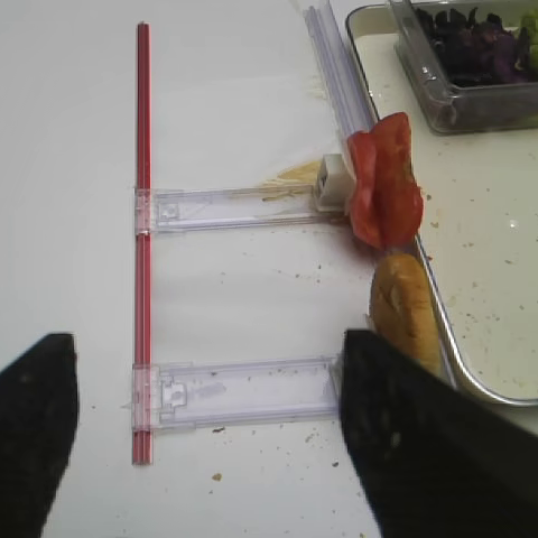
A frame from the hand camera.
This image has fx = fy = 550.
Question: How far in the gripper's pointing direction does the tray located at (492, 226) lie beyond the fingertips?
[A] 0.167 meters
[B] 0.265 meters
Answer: B

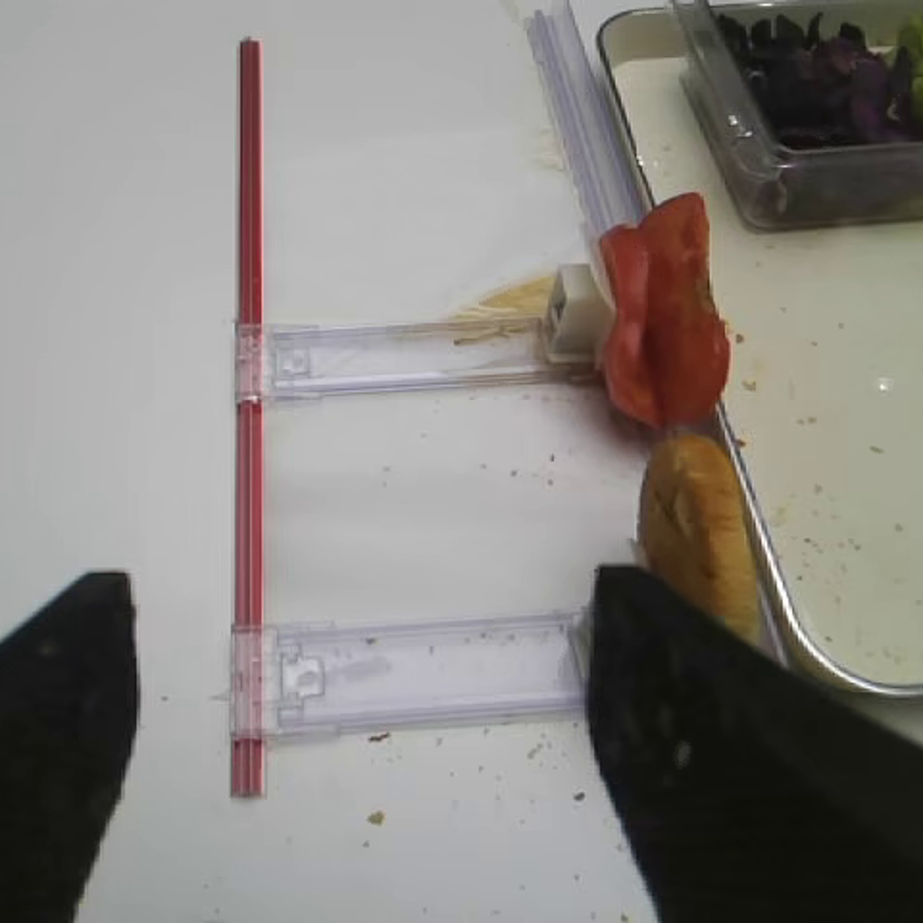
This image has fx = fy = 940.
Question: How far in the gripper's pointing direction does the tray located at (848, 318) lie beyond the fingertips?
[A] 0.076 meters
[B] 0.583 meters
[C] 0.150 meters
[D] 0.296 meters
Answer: D

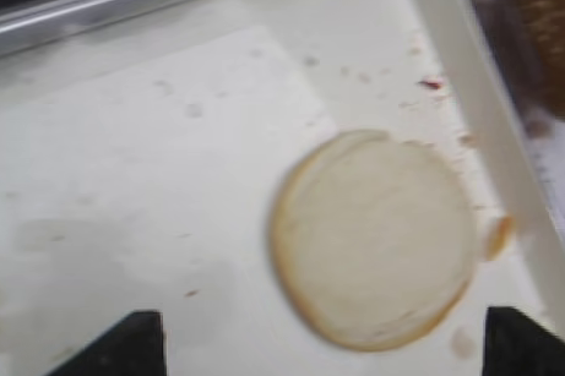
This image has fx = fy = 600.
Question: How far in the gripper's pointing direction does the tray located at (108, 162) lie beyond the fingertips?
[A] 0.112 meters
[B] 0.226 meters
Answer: A

